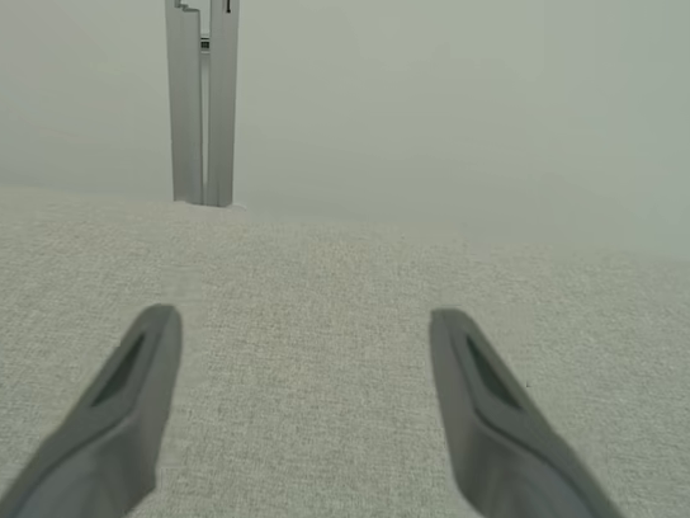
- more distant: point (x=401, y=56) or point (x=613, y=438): point (x=401, y=56)
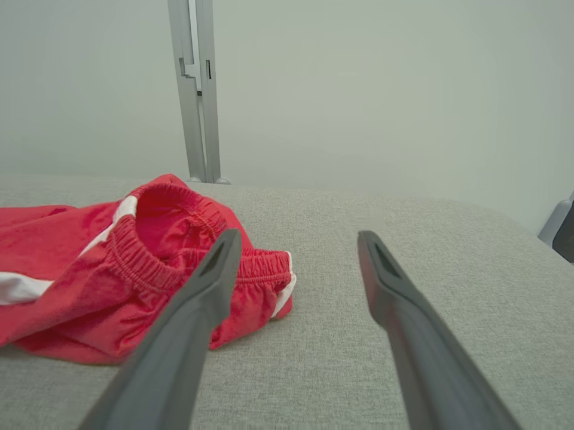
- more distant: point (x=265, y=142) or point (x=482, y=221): point (x=265, y=142)
